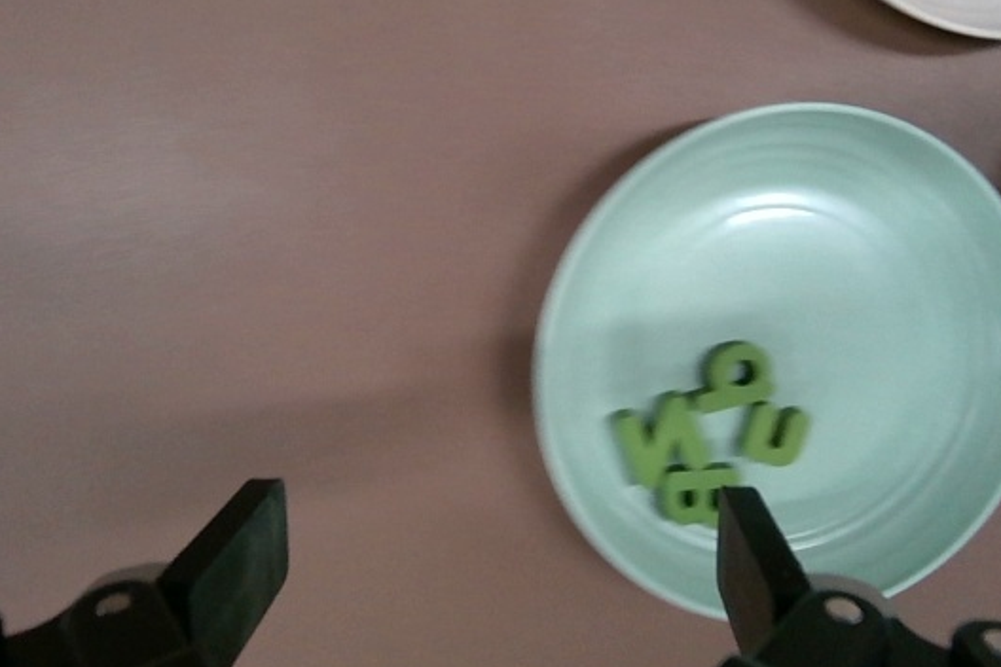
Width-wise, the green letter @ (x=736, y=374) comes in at 2.6 cm.
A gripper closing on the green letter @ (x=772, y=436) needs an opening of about 2.3 cm.
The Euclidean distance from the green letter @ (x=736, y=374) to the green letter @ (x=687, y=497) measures 5.3 cm.
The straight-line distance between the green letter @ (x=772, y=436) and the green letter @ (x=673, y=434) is 4.3 cm.
